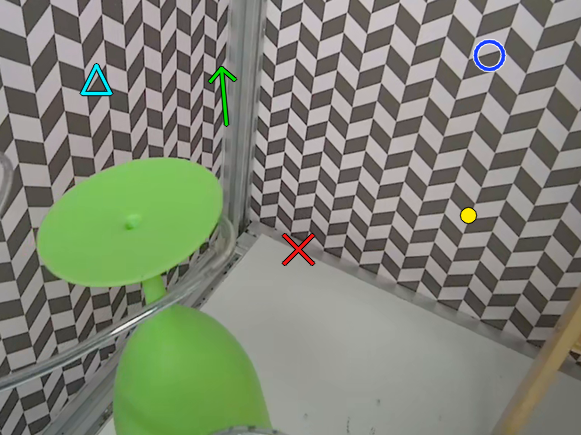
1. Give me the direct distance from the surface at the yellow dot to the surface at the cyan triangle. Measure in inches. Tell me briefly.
Around 15.4 inches, point to point.
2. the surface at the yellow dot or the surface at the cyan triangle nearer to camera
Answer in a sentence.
I'd say the surface at the cyan triangle.
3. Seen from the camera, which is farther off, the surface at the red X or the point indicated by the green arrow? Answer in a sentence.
The surface at the red X is the more distant one.
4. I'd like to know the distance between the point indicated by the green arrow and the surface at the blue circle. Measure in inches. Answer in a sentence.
I get 10.7 inches.
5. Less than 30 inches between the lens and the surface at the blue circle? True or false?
true
